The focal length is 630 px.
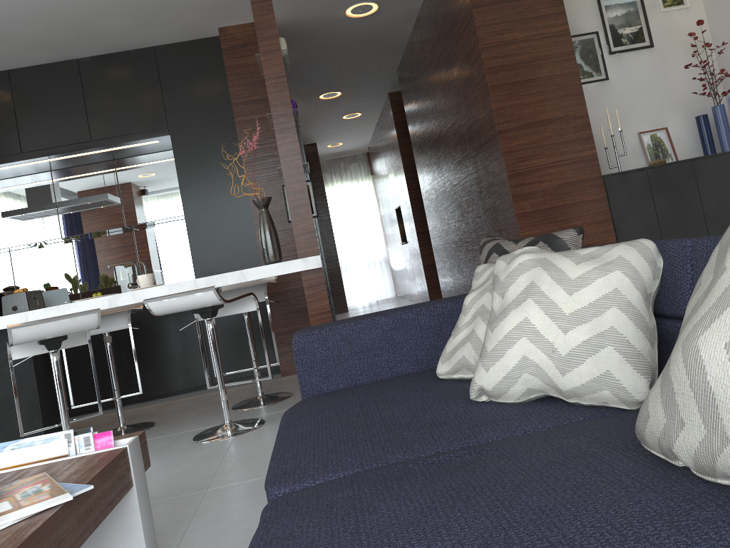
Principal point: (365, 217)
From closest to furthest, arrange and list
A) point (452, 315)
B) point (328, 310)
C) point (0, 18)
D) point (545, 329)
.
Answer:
point (545, 329), point (452, 315), point (328, 310), point (0, 18)

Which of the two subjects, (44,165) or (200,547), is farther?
(44,165)

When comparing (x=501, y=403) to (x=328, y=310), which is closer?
(x=501, y=403)

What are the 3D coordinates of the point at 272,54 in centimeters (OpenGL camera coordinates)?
(-47, 82, -319)

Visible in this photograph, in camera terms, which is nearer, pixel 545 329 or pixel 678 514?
pixel 678 514

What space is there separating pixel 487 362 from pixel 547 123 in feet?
8.29

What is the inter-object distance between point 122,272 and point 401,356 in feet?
12.3

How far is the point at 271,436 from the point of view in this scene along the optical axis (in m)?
2.82

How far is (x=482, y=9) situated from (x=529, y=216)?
1.24m

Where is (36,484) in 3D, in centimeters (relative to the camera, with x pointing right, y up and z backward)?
(-71, -57, -135)

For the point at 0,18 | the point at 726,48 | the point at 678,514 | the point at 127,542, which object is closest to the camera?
the point at 678,514

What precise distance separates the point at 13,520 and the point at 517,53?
3.32 m

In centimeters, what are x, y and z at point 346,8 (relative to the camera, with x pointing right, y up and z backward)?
(-14, 156, -470)

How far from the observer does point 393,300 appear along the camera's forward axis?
9.67m

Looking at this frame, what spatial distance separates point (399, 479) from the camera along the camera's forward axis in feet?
3.52

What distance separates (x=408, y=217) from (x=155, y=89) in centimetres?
373

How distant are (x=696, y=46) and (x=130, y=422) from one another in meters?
4.32

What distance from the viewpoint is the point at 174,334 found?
4.52 metres

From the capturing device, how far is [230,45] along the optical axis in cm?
458

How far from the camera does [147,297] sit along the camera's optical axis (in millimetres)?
3019

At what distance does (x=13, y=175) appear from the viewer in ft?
16.2

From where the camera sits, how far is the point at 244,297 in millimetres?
3126

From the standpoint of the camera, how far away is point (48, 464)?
1.59 metres
